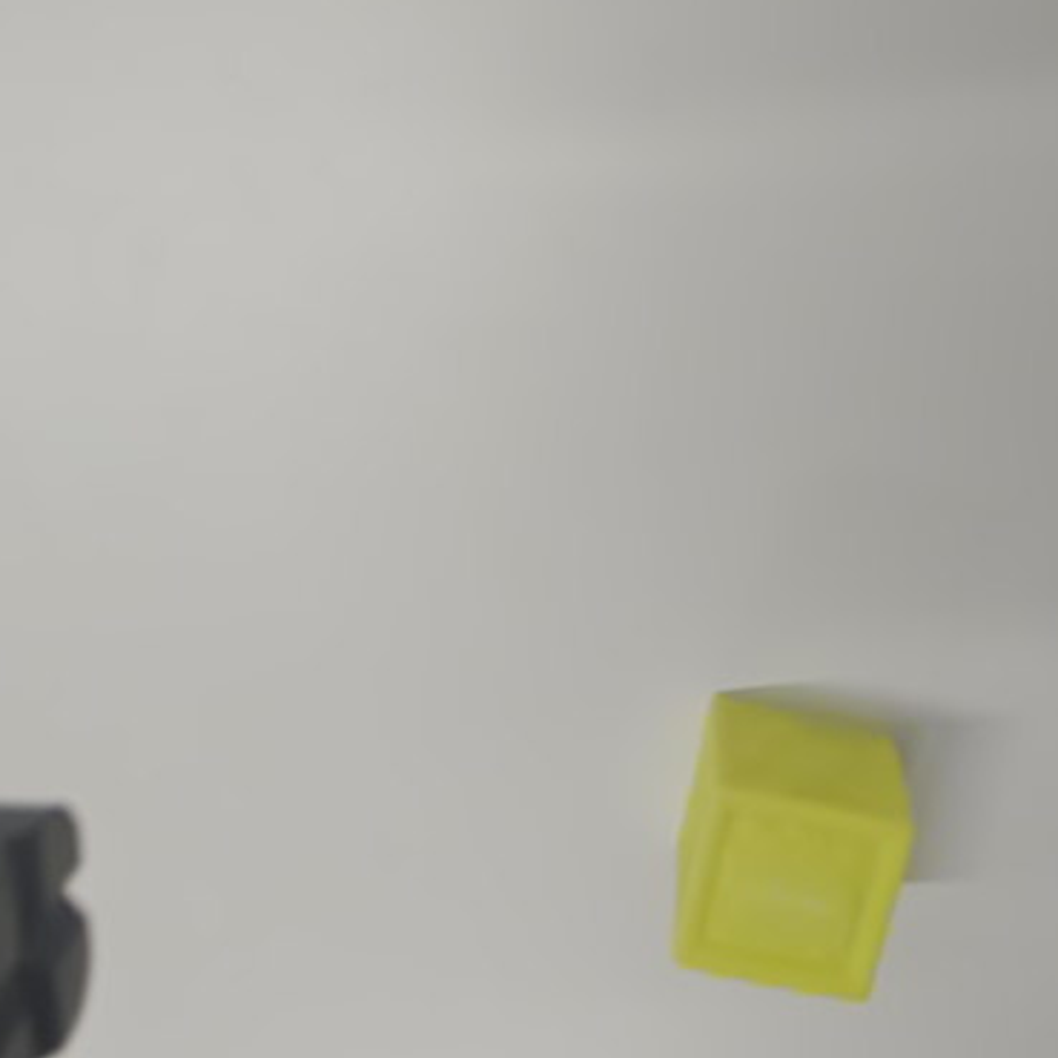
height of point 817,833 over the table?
2.0 in
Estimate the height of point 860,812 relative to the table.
1.9 in
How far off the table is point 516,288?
0.0 in
